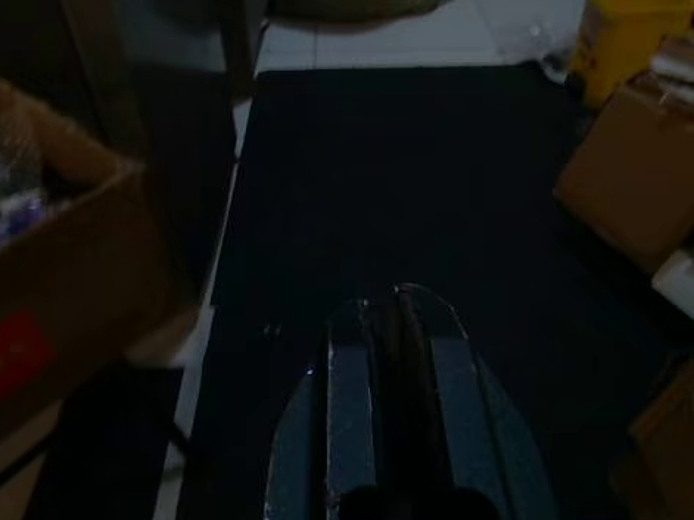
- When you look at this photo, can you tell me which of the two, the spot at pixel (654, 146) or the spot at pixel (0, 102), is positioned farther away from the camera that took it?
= spot at pixel (654, 146)
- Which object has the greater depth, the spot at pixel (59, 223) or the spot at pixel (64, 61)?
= spot at pixel (64, 61)
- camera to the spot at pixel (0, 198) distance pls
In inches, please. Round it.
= 20
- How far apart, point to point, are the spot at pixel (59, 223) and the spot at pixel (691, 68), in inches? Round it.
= 38
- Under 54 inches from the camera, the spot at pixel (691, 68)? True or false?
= true
